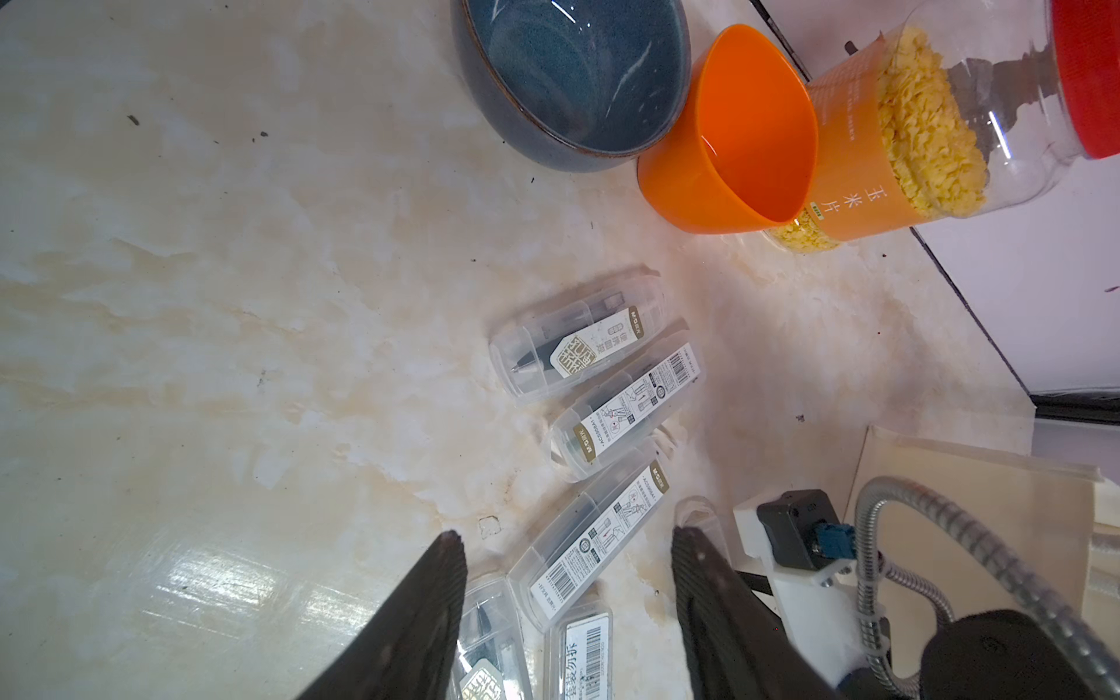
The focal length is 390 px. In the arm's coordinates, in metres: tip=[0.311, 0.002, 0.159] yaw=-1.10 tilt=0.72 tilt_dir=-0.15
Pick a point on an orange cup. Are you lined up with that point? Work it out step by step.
Orange cup: pixel (756, 103)
Where the gripper would land if it went straight down: (448, 453)
Offset right in the image ≈ 0.202 m
Offset up in the image ≈ 0.227 m
Image right, in the arm's axes = (cos(yaw), sin(yaw)) = (cos(-1.10), sin(-1.10)) = (0.454, -0.891)
Image up, in the arm's axes = (-sin(yaw), cos(yaw)) = (0.891, 0.454)
Move = offset right × image right + offset up × image up = 0.202 × (0.454, -0.891) + 0.227 × (0.891, 0.454) = (0.294, -0.077) m
Goal = tip + move = (0.311, 0.002) + (0.294, -0.077) = (0.605, -0.075) m
Length of the move = √(0.294² + (-0.077)²) = 0.304 m
Lined up (within 0.02 m)? 0.304 ≥ 0.02, so no
